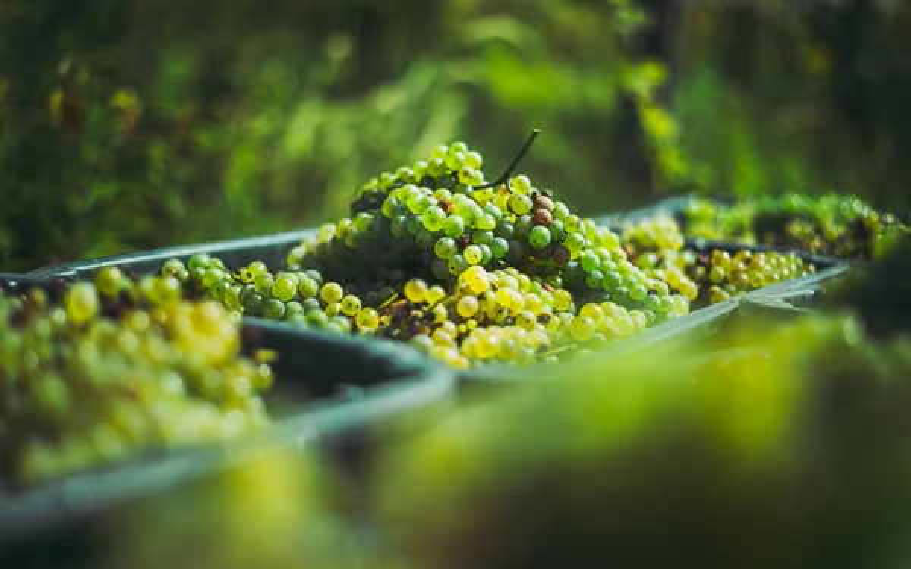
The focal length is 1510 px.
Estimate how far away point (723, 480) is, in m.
0.656
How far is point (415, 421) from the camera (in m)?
0.658
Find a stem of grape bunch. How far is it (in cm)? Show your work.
Pixel: (512, 164)
Edge pixels: (482, 188), (539, 131)
Size in pixels = sqrt((539 - 482)^2 + (188 - 131)^2) = 81 px
Real size ≈ 4.8 cm
Distance from the camera = focal length * real size / size in pixels = 1510 * 4.8 / 81 = 89.5 cm
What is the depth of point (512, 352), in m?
0.765
